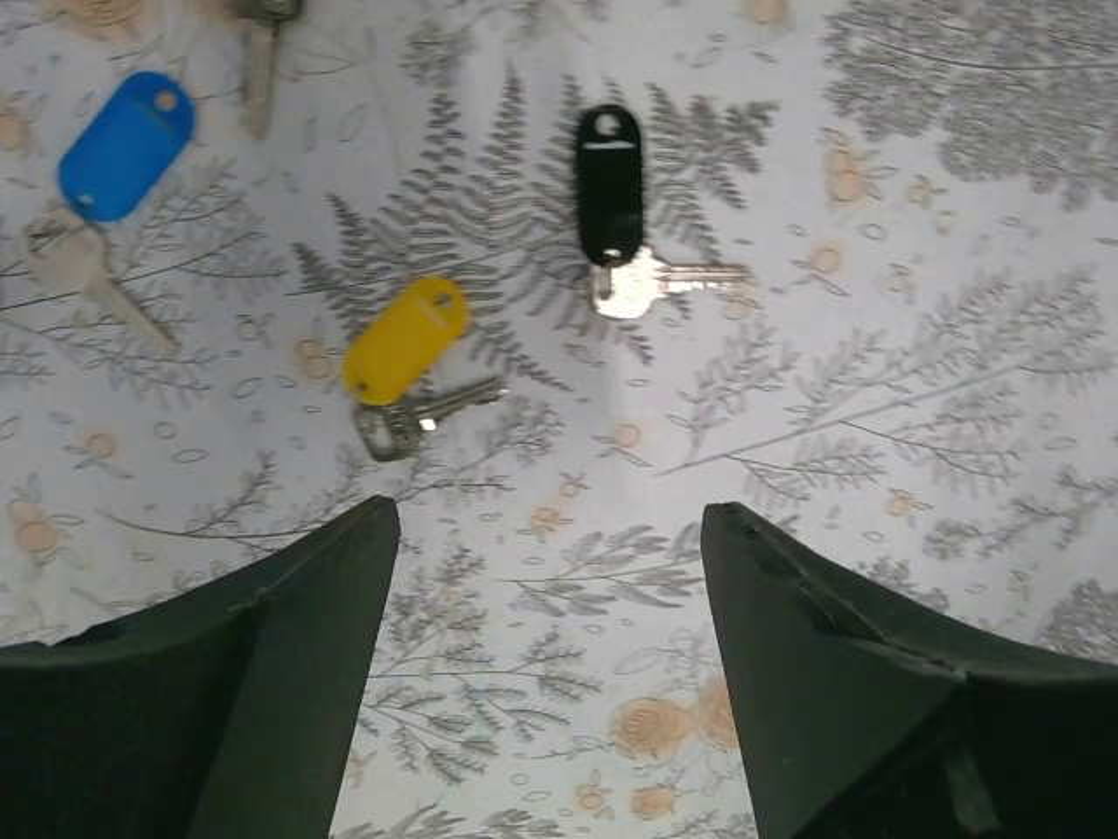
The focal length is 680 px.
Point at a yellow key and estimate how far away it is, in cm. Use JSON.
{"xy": [425, 318], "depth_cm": 21.7}
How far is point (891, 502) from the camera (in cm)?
25.1
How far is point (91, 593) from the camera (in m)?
0.239
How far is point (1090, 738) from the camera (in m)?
0.045
